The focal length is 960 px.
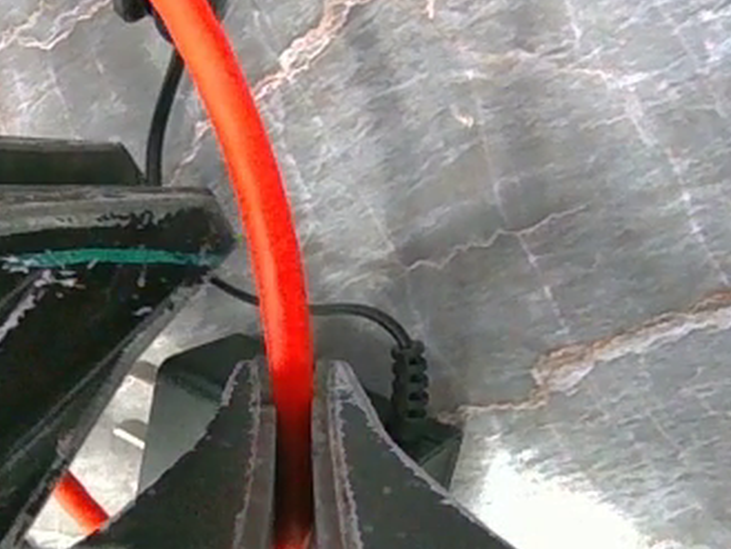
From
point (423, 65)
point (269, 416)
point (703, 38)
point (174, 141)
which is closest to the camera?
point (269, 416)

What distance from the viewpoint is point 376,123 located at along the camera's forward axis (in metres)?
0.166

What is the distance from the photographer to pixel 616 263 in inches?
5.90

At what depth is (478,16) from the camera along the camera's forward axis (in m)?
0.154

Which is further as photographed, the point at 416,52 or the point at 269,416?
the point at 416,52

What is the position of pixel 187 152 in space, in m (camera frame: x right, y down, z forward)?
(-0.035, -0.024, 0.186)

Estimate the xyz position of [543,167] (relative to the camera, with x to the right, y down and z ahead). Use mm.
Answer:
(28, -17, 153)

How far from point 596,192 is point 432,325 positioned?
3.6 centimetres

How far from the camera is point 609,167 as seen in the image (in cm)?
14.8

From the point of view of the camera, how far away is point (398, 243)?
167mm

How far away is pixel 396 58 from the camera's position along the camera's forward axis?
0.162 meters

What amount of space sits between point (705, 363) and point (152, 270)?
88 mm

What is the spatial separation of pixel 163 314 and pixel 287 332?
4.9 cm

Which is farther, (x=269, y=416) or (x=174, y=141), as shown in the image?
(x=174, y=141)

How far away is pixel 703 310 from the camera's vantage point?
0.475ft

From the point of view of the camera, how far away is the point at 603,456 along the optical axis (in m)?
0.156

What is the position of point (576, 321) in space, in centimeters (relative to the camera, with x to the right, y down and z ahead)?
(3.3, 0.7, 15.4)

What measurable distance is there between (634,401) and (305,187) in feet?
0.221

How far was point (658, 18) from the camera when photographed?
141mm

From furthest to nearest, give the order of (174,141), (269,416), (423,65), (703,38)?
(174,141), (423,65), (703,38), (269,416)

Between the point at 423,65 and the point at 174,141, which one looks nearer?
the point at 423,65

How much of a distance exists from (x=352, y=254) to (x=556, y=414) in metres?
0.045

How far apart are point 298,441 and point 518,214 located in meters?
0.061
